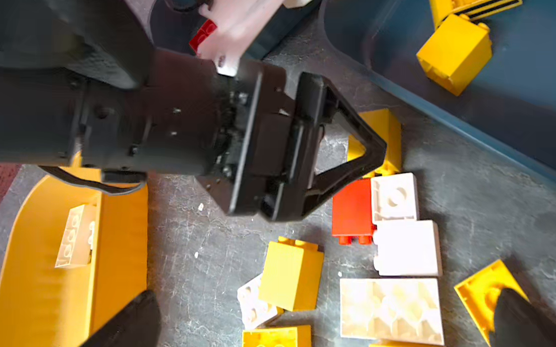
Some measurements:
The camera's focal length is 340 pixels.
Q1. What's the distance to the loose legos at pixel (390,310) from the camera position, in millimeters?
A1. About 218 millimeters

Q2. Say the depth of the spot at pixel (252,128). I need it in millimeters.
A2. About 145 millimeters

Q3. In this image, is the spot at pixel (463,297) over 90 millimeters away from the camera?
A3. Yep

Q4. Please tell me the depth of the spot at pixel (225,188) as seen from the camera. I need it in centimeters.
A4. About 16.9 centimeters

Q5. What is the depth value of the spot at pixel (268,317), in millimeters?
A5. About 281 millimeters

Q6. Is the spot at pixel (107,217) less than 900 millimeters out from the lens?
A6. Yep

